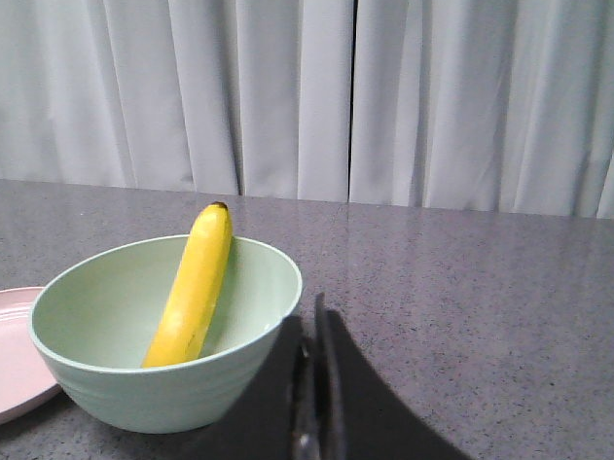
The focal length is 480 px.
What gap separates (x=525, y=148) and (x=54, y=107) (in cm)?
81.7

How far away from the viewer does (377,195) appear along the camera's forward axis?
0.825m

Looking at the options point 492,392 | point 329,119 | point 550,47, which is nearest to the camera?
point 492,392

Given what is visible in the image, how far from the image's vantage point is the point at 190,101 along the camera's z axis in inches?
31.63

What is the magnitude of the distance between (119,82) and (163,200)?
0.214 metres

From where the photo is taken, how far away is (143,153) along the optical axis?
34.20 inches

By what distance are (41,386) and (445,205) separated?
62.5cm

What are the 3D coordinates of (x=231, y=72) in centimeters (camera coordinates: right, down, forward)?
(-12.7, -26.4, 79.9)

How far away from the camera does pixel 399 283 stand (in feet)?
1.877

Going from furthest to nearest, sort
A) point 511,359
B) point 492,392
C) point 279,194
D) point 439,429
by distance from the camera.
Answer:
1. point 279,194
2. point 511,359
3. point 492,392
4. point 439,429

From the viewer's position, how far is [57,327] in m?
0.366

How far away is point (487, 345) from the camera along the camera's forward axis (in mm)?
460

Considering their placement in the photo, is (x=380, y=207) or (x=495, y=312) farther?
(x=380, y=207)

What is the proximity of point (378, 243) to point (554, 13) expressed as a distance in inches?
15.57

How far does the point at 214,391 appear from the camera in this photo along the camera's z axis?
1.005 feet

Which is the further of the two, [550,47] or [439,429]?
[550,47]

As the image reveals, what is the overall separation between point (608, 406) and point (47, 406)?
0.447m

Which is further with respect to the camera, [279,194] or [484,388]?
[279,194]

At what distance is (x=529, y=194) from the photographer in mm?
767

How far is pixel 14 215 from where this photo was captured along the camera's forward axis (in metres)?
0.779

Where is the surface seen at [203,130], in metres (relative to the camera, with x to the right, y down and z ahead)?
(-0.178, -0.171, 0.823)

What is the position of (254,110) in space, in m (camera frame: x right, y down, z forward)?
(-0.088, -0.200, 0.798)

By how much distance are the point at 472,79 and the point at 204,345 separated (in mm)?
544
